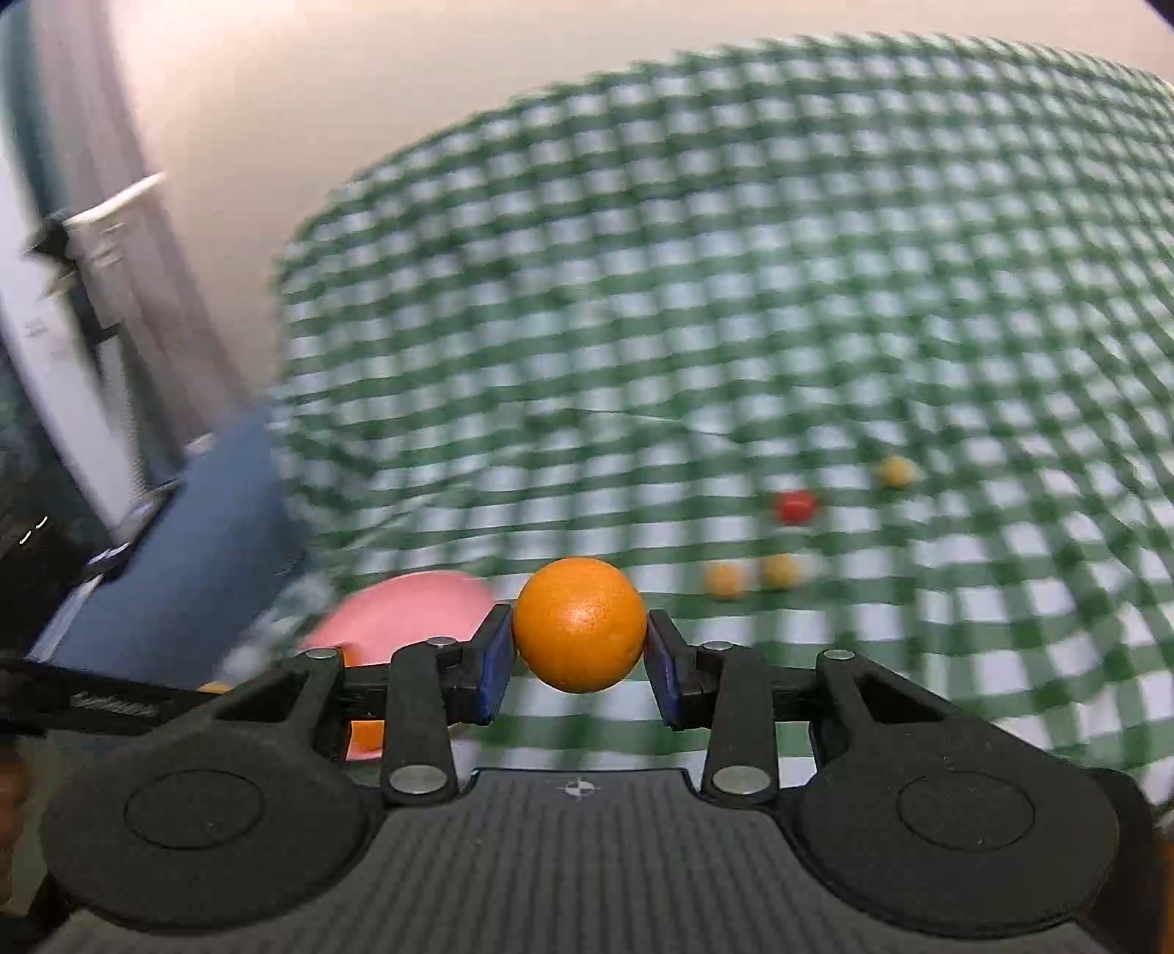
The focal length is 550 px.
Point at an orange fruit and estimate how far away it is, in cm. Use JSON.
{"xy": [580, 624], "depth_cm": 12.4}
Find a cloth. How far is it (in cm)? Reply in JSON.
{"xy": [637, 303], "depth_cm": 64.9}
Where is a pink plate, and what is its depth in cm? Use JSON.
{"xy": [401, 610], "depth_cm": 47.4}
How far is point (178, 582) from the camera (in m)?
0.41
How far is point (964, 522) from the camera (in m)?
0.37
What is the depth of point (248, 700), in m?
0.07
